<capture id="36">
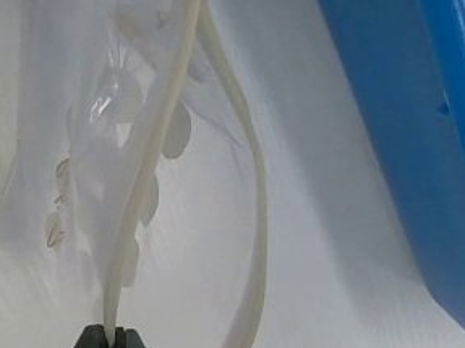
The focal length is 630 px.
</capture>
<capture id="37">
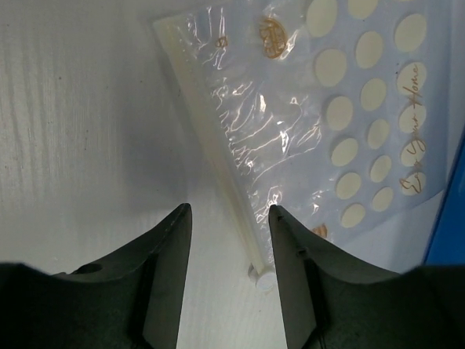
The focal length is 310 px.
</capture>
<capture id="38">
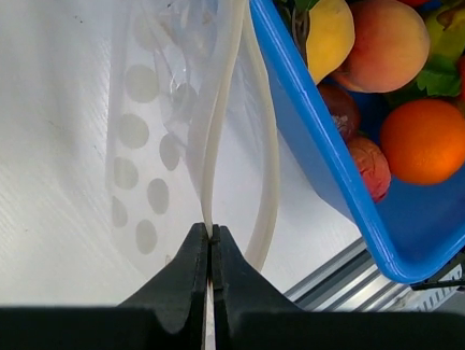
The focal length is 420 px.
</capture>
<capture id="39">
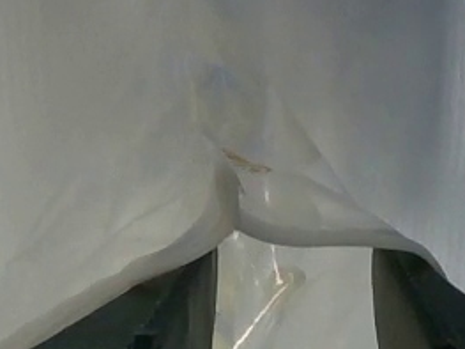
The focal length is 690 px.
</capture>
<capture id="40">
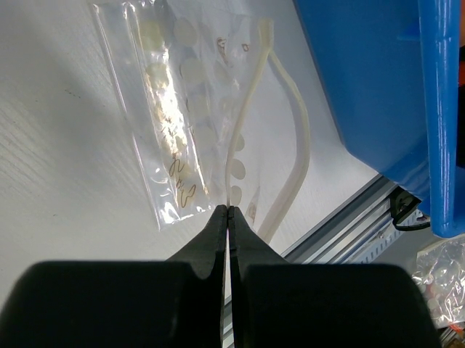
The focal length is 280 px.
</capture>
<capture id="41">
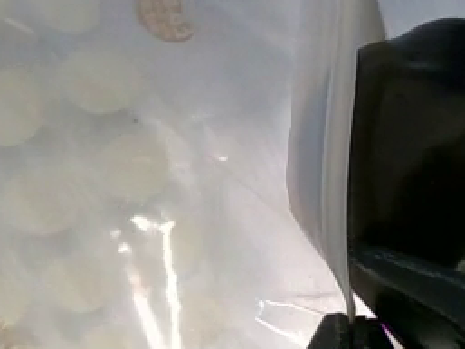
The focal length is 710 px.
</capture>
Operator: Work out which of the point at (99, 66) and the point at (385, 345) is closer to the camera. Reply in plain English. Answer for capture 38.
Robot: When the point at (99, 66) and the point at (385, 345) are compared by distance to the camera, the closer is the point at (385, 345).
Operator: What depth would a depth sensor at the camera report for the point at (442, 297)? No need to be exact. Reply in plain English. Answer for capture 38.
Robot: Along the camera's viewing axis, the point at (442, 297) is 56 centimetres out.
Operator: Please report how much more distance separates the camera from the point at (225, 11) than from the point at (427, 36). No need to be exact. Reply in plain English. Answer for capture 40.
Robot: The distance from the camera to the point at (225, 11) exceeds that to the point at (427, 36) by 7 centimetres.
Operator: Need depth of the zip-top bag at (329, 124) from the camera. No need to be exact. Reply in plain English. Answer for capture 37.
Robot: The estimated depth of the zip-top bag at (329, 124) from the camera is 17 centimetres.
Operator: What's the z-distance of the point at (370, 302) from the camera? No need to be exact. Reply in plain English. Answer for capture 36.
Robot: Looking through the camera, the point at (370, 302) is about 35 centimetres away.
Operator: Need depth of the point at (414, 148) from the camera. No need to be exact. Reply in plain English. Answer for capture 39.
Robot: Measured from the camera, the point at (414, 148) is 23 centimetres away.
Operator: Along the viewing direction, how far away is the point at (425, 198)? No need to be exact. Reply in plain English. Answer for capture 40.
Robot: The point at (425, 198) has a depth from the camera of 22 centimetres.
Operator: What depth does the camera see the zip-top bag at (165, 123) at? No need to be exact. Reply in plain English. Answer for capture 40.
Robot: The estimated depth of the zip-top bag at (165, 123) from the camera is 21 centimetres.
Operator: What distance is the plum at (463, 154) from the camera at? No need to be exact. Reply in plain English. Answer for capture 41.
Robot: The distance from the camera to the plum at (463, 154) is 13 centimetres.
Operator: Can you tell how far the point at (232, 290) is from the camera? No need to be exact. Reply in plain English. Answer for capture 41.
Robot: Measured from the camera, the point at (232, 290) is 24 centimetres away.
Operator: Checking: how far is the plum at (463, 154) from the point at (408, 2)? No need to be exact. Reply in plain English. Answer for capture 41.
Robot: The real-world distance between the plum at (463, 154) and the point at (408, 2) is approximately 11 centimetres.
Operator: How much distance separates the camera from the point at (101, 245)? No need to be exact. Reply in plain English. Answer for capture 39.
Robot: The image puts the point at (101, 245) at a depth of 27 centimetres.
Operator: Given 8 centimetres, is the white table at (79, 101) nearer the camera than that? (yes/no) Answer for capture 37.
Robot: no
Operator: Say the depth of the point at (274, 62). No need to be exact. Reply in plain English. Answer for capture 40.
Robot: The image puts the point at (274, 62) at a depth of 22 centimetres.
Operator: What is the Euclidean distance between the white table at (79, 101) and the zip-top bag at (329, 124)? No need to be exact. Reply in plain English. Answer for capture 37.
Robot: The distance of the white table at (79, 101) from the zip-top bag at (329, 124) is about 12 centimetres.
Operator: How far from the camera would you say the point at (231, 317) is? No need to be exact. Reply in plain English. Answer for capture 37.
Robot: The point at (231, 317) is at a depth of 20 centimetres.
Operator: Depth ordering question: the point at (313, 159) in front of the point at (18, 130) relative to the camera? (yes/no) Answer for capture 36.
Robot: no
